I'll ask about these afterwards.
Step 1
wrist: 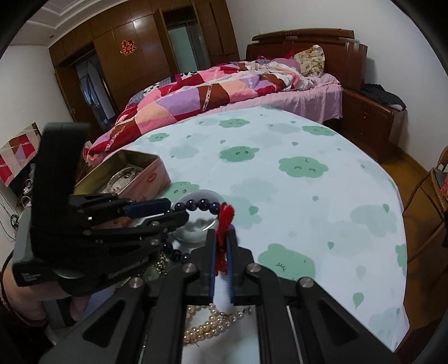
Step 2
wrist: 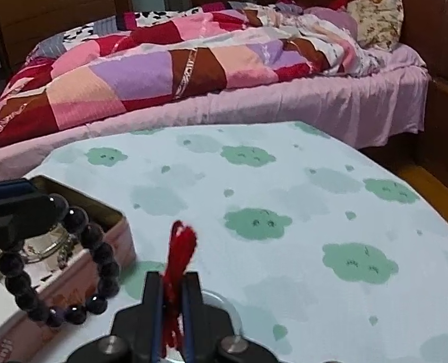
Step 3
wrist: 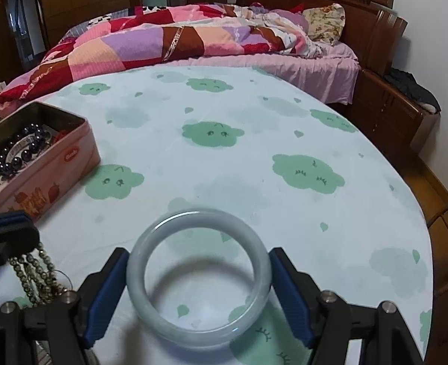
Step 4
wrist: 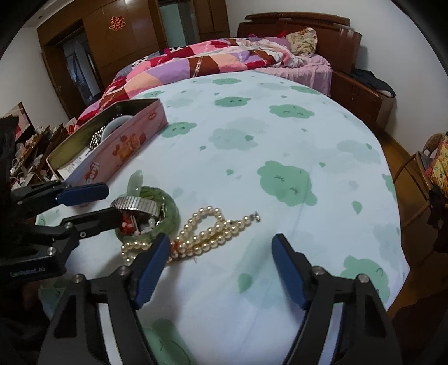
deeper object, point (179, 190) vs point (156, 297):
point (179, 190)
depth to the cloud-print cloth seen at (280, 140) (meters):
0.190
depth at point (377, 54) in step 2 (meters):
1.290
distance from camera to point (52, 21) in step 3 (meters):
1.758
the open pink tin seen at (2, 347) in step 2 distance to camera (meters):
0.160
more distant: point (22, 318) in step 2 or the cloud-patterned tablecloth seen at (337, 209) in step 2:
cloud-patterned tablecloth seen at (337, 209) in step 2
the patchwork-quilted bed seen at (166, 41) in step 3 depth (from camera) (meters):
0.773
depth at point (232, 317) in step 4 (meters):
0.087
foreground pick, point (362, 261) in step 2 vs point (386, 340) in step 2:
point (386, 340) in step 2
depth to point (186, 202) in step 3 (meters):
0.174
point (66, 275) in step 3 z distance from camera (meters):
0.120
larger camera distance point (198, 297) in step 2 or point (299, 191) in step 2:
point (299, 191) in step 2
